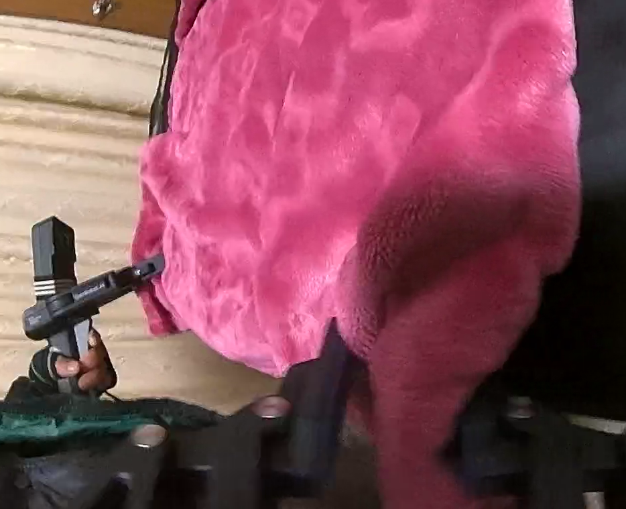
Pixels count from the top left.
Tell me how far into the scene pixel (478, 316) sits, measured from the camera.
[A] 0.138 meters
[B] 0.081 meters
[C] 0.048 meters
[B] 0.081 meters

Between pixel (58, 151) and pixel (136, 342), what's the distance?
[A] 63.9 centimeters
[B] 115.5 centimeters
[A] 63.9 centimeters

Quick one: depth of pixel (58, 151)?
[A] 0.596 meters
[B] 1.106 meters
[B] 1.106 meters

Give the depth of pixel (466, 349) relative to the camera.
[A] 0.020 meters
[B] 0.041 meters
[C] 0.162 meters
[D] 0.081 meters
[D] 0.081 meters

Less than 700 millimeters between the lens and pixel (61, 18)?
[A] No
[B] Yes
[A] No

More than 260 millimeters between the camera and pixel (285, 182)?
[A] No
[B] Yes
[A] No

